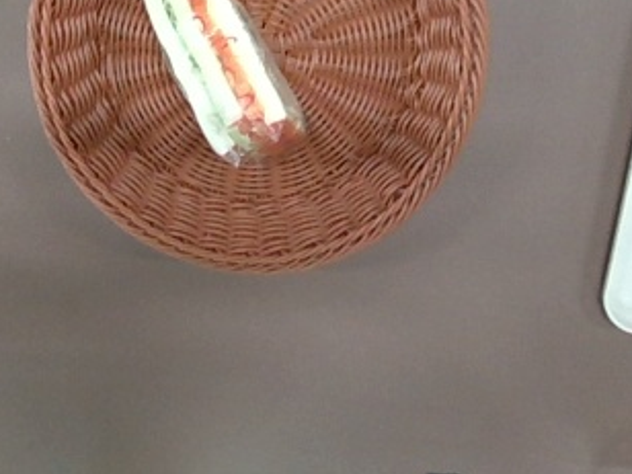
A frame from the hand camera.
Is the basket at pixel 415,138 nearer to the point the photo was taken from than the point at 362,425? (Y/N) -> Y
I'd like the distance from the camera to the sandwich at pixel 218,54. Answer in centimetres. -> ~46.3 centimetres
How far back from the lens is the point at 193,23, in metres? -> ~0.477 metres
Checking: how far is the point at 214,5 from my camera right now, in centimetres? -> ~47.5 centimetres
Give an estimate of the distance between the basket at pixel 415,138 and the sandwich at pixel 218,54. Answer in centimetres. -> ~15.6 centimetres
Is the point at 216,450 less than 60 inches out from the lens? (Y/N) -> Y
